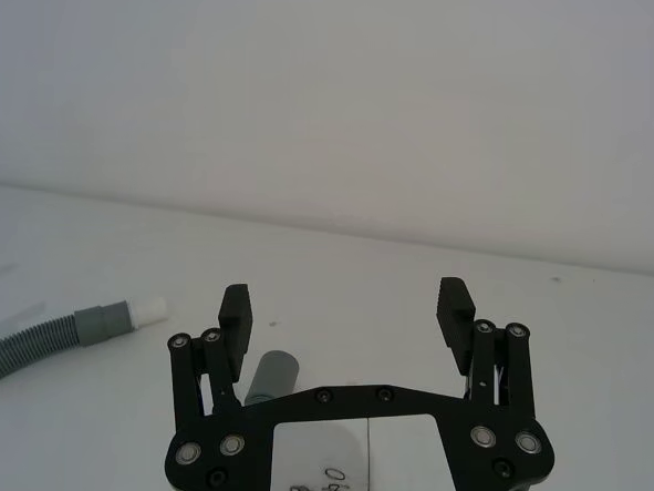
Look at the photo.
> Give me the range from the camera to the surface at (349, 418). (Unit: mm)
112
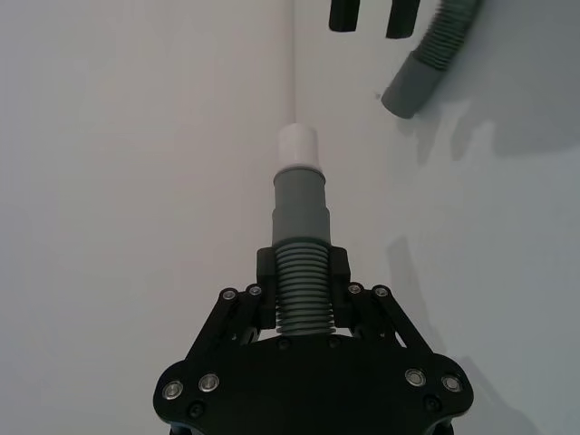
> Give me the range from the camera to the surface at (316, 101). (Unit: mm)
379
